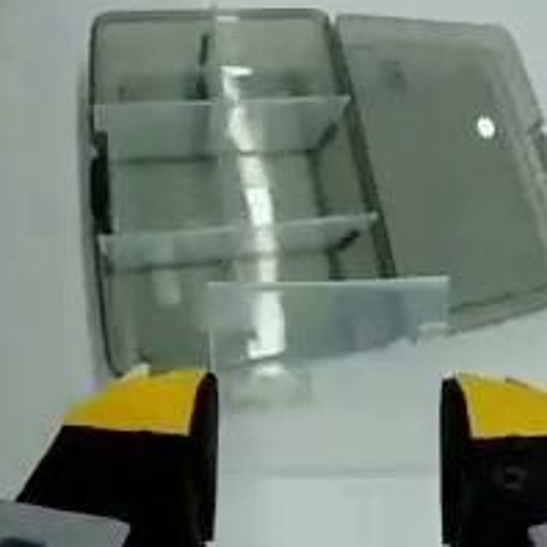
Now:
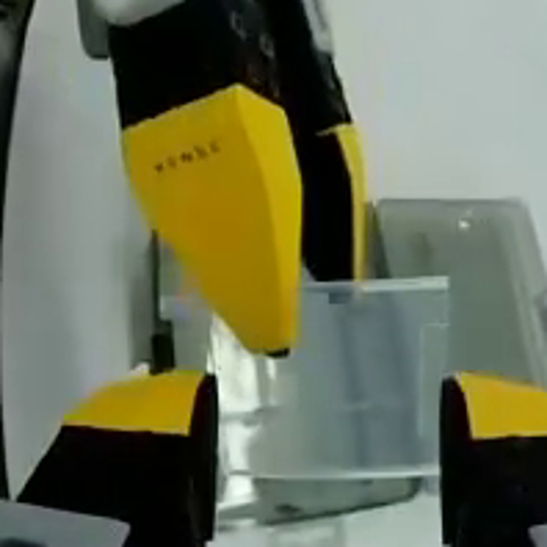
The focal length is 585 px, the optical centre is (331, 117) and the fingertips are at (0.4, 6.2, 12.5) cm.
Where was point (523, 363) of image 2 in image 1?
[522, 197]
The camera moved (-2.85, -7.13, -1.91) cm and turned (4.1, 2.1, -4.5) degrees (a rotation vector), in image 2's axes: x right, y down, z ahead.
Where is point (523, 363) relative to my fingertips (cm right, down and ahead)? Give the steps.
Match in image 1: (522, 197)
Lens distortion: too large to triangulate
Depth ≈ 31.1 cm
Right of the camera ≈ 11.4 cm
Down from the camera ≈ 14.6 cm
Offset = (right, down, depth) - fingertips = (11.4, 14.6, 31.1) - (0.4, 6.2, 12.5) = (11.0, 8.4, 18.6) cm
If I closed now, would that point be between the fingertips? no
